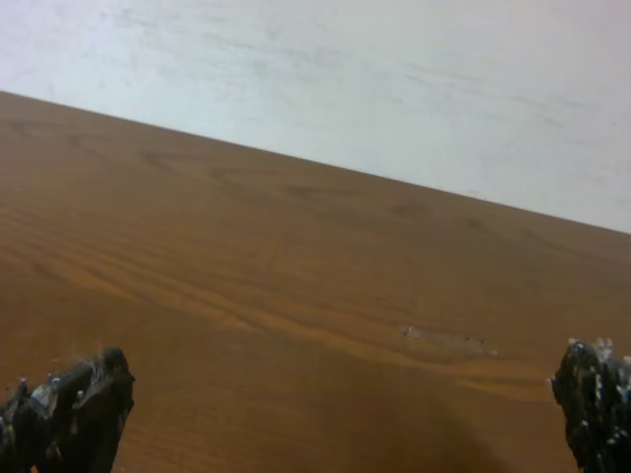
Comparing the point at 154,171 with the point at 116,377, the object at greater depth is the point at 154,171.
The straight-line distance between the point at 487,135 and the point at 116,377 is 21 inches.
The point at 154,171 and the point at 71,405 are 19 inches apart.
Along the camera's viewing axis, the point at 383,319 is 14 inches out.
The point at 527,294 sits 16 inches from the camera.
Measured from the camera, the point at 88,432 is 3 inches away.
